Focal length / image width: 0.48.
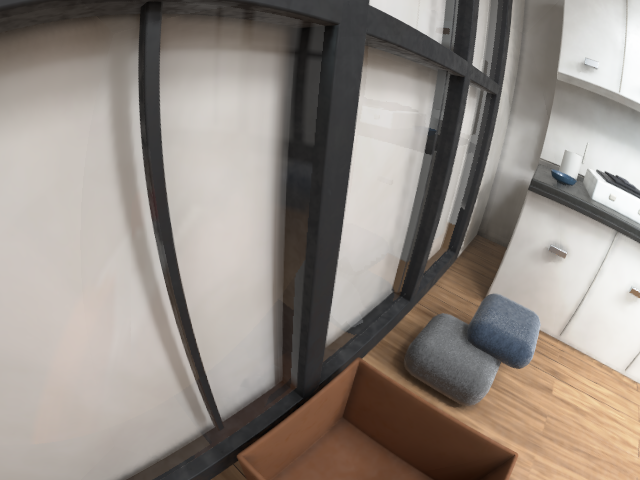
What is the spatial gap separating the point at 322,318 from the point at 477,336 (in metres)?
0.884

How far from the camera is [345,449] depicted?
0.991 meters

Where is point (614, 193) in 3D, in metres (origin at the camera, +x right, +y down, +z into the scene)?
(1.673, -0.264, 1.143)

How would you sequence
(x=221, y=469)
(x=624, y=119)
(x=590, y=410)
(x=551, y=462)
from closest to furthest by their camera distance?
(x=221, y=469) → (x=551, y=462) → (x=590, y=410) → (x=624, y=119)

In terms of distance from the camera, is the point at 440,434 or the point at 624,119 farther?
the point at 624,119

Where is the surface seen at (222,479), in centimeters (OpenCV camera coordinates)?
(-35.7, 87.6, 83.5)

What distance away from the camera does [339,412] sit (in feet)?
3.459

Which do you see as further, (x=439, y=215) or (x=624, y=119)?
(x=624, y=119)

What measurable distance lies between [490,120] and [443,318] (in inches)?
42.34

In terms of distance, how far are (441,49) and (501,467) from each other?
3.996 feet

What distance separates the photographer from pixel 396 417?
0.890 m

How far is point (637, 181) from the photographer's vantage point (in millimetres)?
1424

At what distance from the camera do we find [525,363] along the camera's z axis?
3.533ft

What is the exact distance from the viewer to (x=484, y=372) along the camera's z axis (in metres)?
1.109

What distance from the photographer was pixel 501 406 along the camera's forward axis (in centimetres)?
115.5

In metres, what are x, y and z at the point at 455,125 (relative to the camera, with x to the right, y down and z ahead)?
(0.481, -0.407, 0.959)

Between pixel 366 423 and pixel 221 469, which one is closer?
pixel 221 469

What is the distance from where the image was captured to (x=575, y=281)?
1.373 m

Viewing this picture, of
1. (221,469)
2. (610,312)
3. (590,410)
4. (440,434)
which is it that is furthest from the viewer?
(610,312)

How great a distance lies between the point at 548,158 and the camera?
1.949 m

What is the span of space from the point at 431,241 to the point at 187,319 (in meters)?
1.034

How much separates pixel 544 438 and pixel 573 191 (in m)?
1.358

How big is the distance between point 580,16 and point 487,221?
6.727 ft
